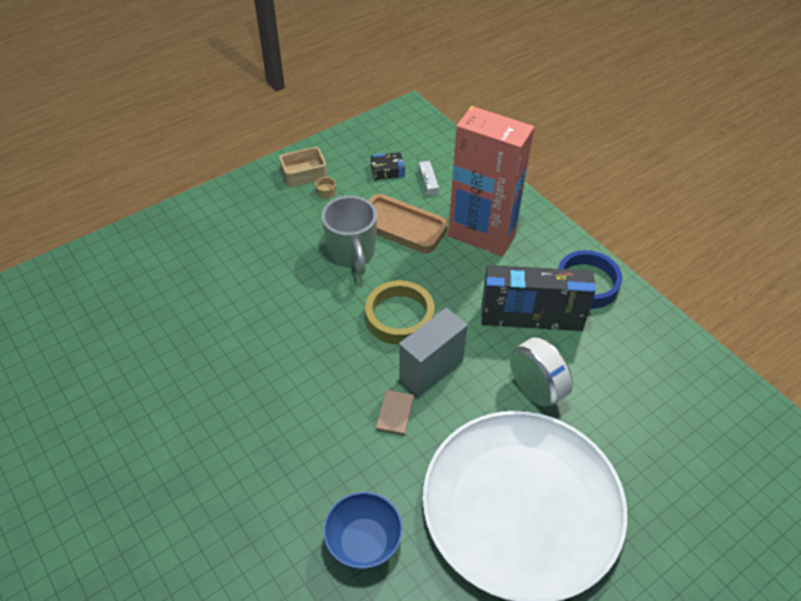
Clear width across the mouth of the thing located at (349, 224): 7.0 cm
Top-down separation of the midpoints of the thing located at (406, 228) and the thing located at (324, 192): 14.4 cm
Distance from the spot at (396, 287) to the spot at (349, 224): 14.0 cm
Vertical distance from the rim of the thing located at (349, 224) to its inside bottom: 7.3 cm
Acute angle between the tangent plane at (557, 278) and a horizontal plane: 0°
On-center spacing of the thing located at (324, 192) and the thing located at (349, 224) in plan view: 13.5 cm
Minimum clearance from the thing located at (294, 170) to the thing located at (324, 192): 1.5 cm
